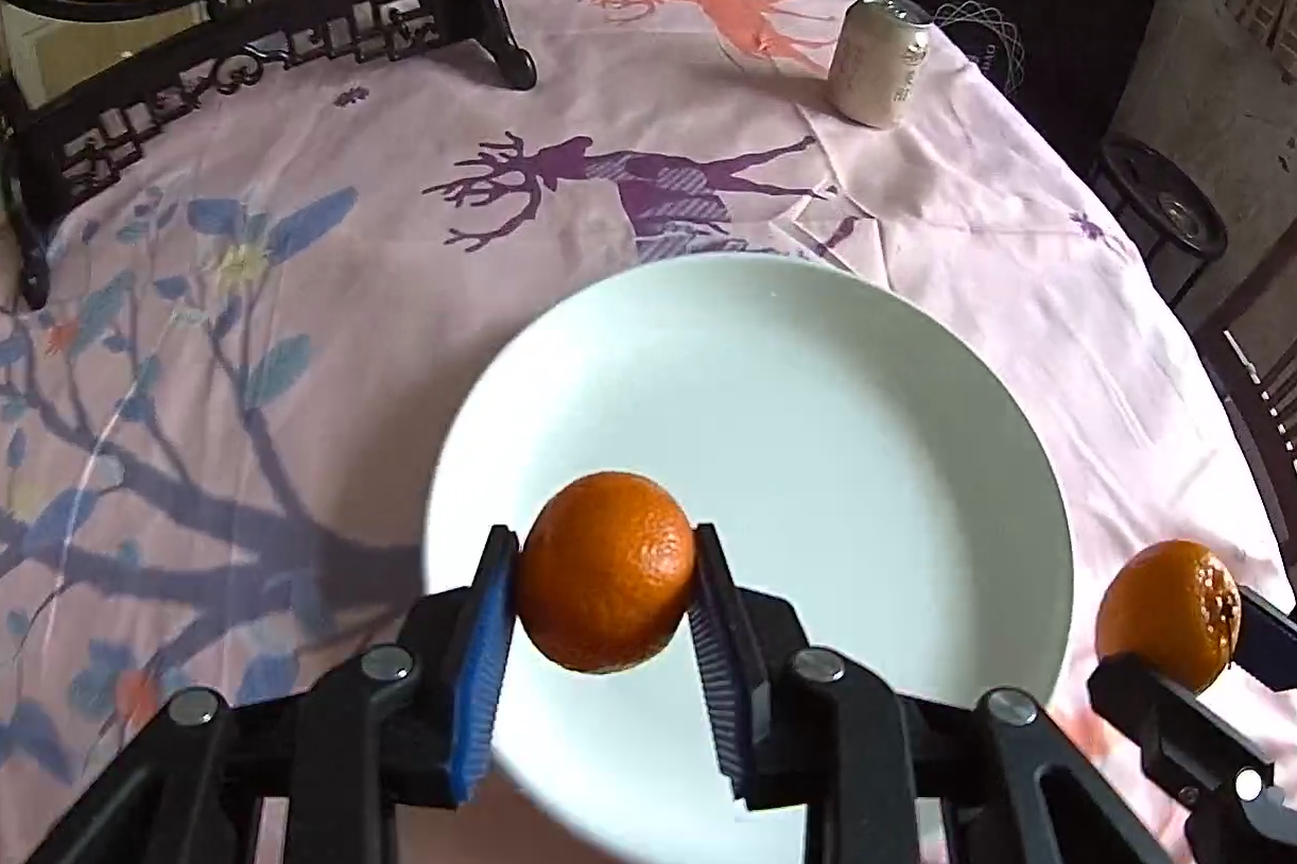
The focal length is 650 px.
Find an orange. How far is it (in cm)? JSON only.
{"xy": [607, 556], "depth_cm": 10.4}
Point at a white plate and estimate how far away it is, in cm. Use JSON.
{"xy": [872, 480], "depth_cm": 25.7}
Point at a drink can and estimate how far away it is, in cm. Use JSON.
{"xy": [884, 30], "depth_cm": 35.8}
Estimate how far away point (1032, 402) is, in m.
0.284
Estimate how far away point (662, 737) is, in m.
0.199
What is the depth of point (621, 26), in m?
0.479
